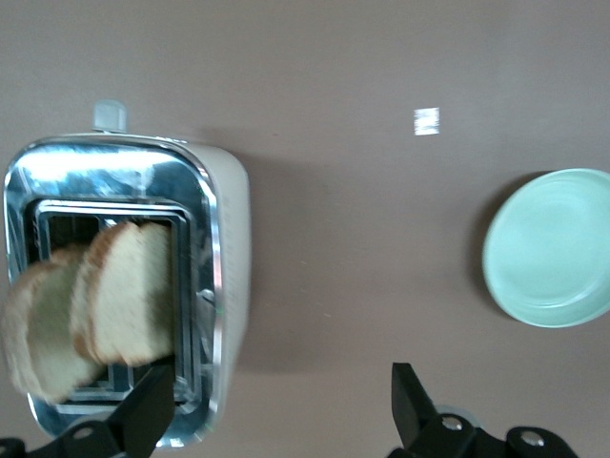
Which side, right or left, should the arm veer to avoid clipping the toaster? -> Right.
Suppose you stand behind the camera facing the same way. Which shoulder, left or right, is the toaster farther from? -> Right.
